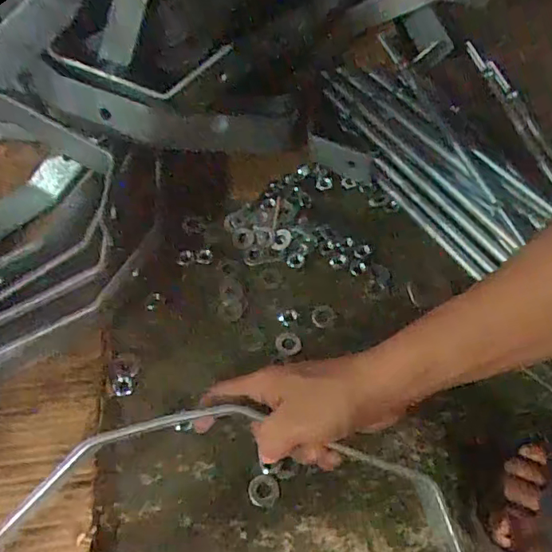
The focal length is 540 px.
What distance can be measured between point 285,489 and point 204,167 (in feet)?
1.177

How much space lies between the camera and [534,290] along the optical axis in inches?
13.75

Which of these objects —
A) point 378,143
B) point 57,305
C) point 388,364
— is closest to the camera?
point 388,364

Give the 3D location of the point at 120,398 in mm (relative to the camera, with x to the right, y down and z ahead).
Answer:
(-143, 112, 494)

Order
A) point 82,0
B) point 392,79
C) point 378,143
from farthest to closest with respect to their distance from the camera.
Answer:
point 392,79 > point 378,143 > point 82,0

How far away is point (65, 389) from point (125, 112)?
0.941 feet

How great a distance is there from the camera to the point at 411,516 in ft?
1.488

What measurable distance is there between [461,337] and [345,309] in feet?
0.671

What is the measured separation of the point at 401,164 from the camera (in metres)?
0.635

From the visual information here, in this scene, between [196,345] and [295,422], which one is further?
[196,345]

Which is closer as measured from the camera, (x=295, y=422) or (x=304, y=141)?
(x=295, y=422)

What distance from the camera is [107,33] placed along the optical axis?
608mm

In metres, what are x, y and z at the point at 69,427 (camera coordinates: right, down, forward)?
(-0.181, 0.132, 0.471)

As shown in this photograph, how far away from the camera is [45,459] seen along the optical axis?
0.458m

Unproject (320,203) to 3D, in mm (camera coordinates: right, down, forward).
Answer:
(52, -86, 635)

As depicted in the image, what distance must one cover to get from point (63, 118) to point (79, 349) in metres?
0.264

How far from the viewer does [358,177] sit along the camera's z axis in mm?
642

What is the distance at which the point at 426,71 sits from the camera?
79.8 centimetres

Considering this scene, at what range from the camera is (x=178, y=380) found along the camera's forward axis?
51.7cm

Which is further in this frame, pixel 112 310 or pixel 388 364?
pixel 112 310

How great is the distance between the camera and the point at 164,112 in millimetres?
555

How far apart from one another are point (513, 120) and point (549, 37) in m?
0.123

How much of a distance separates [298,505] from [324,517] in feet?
0.076
